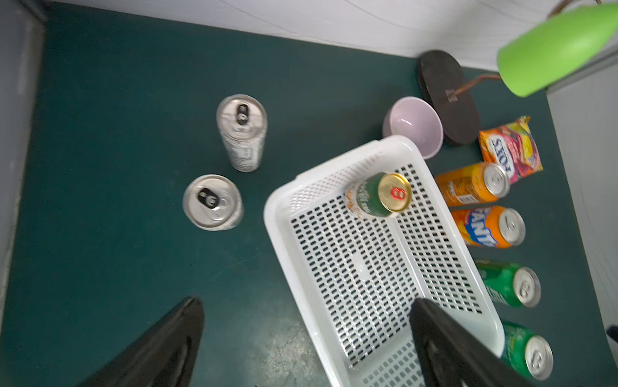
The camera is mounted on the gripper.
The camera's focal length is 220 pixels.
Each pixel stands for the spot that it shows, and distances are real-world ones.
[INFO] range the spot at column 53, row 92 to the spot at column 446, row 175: 68.3 cm
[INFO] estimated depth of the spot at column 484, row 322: 34.6 cm
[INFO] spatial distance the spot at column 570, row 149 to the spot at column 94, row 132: 107.8 cm
